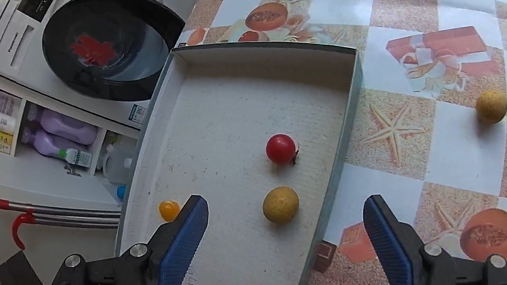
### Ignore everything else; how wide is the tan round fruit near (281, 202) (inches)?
Just about 1.0 in.

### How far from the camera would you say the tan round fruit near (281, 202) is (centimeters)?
It's roughly 17.3 cm from the lens.

